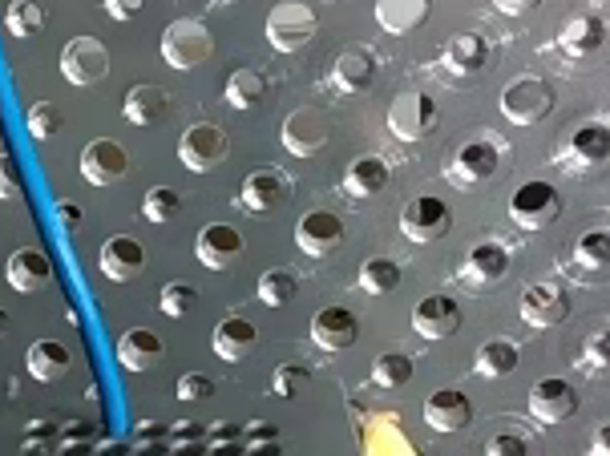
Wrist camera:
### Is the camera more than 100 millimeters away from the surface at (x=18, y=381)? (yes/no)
yes

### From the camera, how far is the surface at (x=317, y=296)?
245 millimeters

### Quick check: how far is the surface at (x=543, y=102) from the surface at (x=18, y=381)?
118 millimeters

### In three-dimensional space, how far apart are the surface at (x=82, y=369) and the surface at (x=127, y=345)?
11 millimeters

